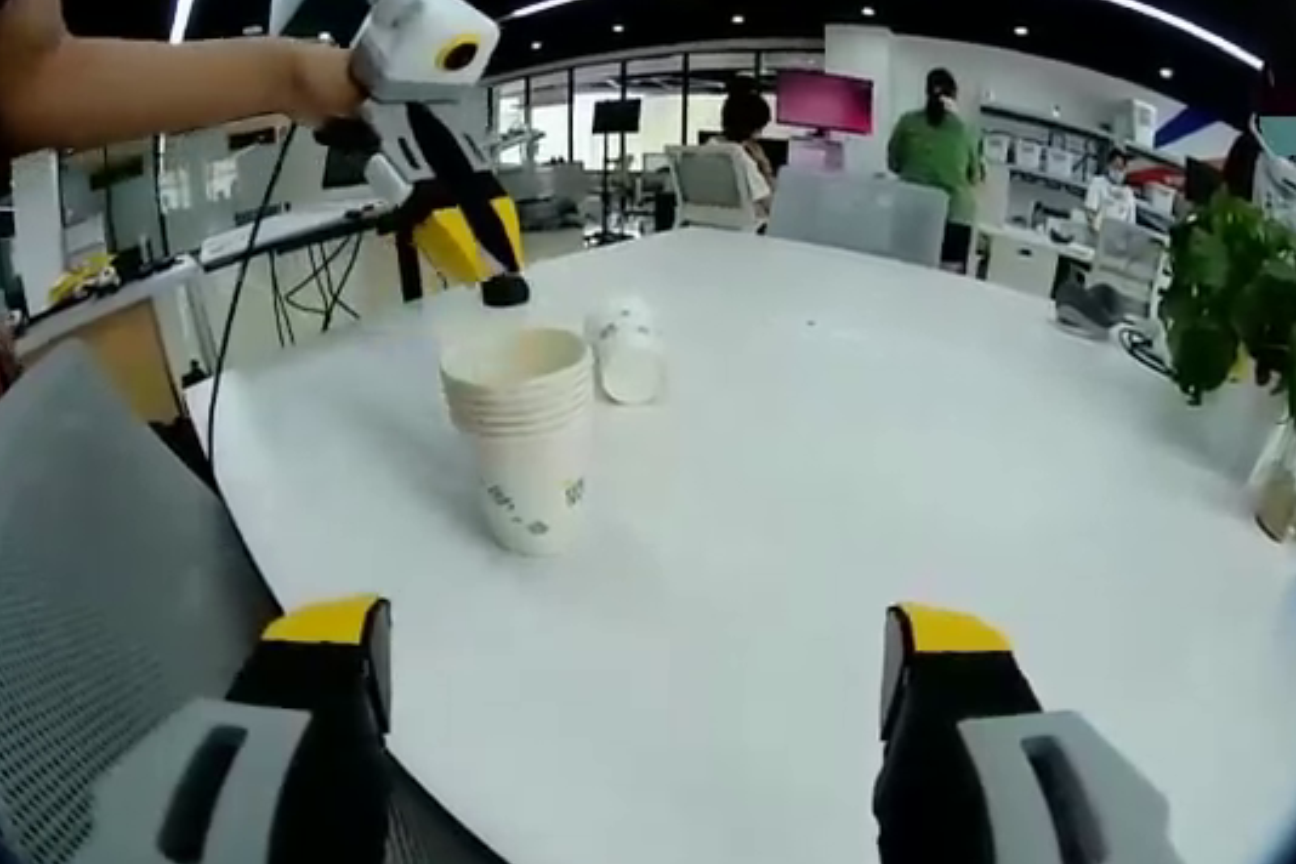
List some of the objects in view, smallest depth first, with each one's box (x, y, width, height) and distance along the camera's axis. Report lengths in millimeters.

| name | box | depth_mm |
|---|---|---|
| white paper cup | [471, 405, 121, 151] | 237 |
| white paper cup | [442, 328, 150, 77] | 267 |
| white paper cup | [597, 328, 68, 77] | 406 |
| white paper cup | [585, 296, 70, 53] | 441 |
| gray mesh chair | [767, 165, 182, 102] | 1073 |
| gray mesh chair | [665, 146, 97, 85] | 2161 |
| pink screen monitor | [777, 70, 97, 66] | 2610 |

